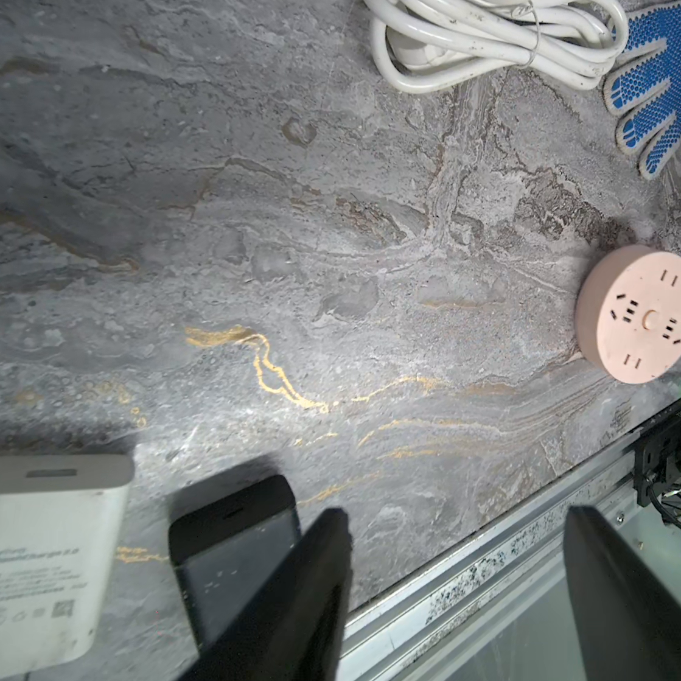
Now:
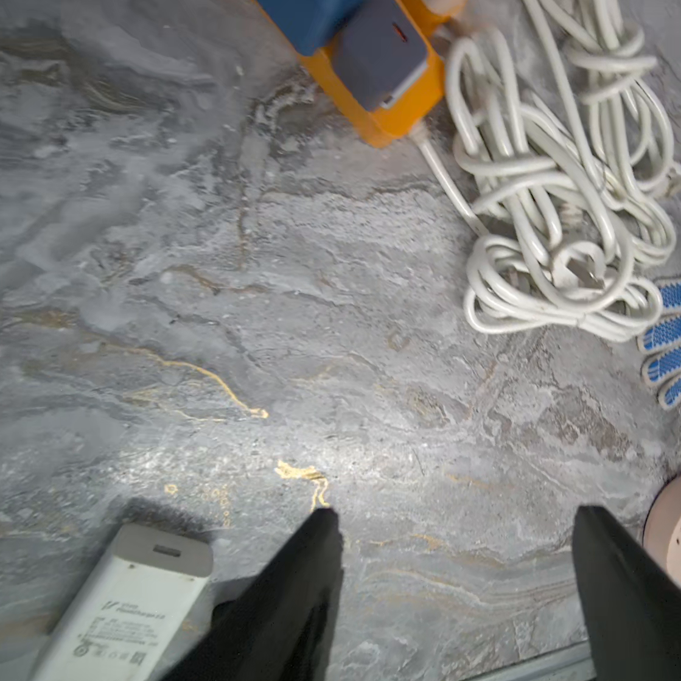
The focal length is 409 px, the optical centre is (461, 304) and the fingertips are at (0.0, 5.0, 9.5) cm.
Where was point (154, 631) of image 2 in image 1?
[72, 571]
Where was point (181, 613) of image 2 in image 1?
[106, 538]
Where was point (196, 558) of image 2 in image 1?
[105, 471]
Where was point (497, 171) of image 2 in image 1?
out of view
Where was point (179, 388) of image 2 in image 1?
out of view
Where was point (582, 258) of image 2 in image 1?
out of view
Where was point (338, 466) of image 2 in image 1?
[276, 318]
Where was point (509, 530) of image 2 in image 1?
[512, 350]
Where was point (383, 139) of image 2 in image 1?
out of view
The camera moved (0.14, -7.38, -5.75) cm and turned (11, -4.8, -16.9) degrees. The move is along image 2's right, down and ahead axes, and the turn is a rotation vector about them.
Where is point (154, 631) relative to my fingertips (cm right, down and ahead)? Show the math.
Same point in image 1: (72, 571)
Lens distortion: small
Without the rotation = (72, 571) rotated by (-11, 4.8, 16.9) degrees = (19, 535)
Shift in x = 19 - 154 = -135 px
Pixels from centre = 19 - 461 = -442 px
Depth = (focal length * move right - pixels from centre * move ahead) / shift = (409 * 0.14 - (-442) * (-5.75)) / (-135) = (57.26 - 2541.5) / (-135) = -2484.24 / (-135) = 18.4 cm
Right of the camera ≈ -13.8 cm
Down from the camera ≈ 13.8 cm
From the fingertips = (right, down, depth) - fingertips = (-13.8, 13.8, 18.4) - (0.0, 5.0, 9.5) = (-13.8, 8.8, 8.9) cm
Between the fingers? no
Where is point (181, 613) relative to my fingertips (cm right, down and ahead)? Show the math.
Same point in image 1: (106, 538)
Lens distortion: small
Without the rotation = (106, 538) rotated by (-11, 4.8, 16.9) degrees = (65, 511)
Shift in x = 65 - 181 = -116 px
Pixels from centre = 65 - 461 = -396 px
Depth = (focal length * move right - pixels from centre * move ahead) / shift = (409 * 0.14 - (-396) * (-5.75)) / (-116) = (57.26 - 2277) / (-116) = -2219.74 / (-116) = 19.1 cm
Right of the camera ≈ -13.0 cm
Down from the camera ≈ 13.6 cm
From the fingertips = (right, down, depth) - fingertips = (-13.0, 13.6, 19.1) - (0.0, 5.0, 9.5) = (-13.0, 8.6, 9.6) cm
Between the fingers? no
